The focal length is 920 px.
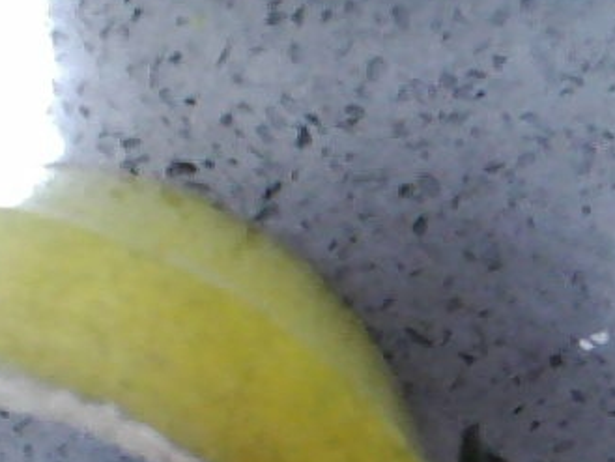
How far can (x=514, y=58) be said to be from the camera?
13.4 cm

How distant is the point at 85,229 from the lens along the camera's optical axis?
3.19 inches

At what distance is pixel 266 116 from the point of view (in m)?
0.131

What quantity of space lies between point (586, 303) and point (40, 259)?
89 mm

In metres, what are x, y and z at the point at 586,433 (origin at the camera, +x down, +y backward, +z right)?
(0.032, -0.142, 0.044)

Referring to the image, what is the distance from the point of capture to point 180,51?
128 mm

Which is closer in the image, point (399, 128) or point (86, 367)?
point (86, 367)

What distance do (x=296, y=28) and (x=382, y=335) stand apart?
4.6cm

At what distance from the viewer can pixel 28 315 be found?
0.078 m

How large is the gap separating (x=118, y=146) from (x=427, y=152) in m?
0.043

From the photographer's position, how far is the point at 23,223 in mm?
80

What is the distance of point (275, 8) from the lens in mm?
129

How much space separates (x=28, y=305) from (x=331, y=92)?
2.54 inches

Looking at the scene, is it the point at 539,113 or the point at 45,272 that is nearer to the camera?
the point at 45,272

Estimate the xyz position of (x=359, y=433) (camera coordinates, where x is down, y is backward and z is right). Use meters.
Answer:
(0.019, -0.083, 0.005)

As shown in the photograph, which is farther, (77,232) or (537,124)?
(537,124)

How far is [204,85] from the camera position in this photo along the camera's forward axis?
0.424ft

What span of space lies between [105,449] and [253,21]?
6.4 cm

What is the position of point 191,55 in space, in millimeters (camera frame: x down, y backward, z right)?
(-24, -129, -16)

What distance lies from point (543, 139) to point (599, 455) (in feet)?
0.168

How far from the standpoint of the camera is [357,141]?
0.132 meters
